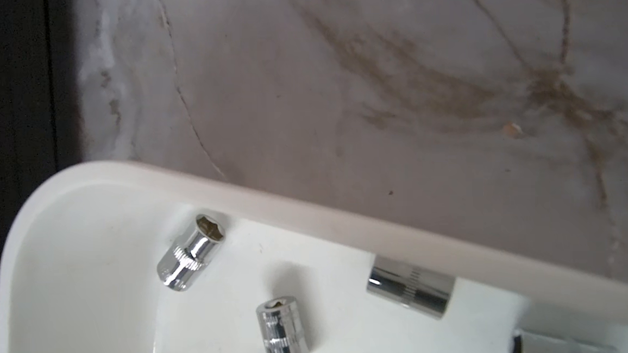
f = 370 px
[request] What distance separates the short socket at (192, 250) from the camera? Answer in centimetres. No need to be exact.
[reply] 15
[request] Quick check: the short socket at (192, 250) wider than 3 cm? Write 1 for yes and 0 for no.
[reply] 0
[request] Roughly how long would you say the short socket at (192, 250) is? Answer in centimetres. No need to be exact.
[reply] 3
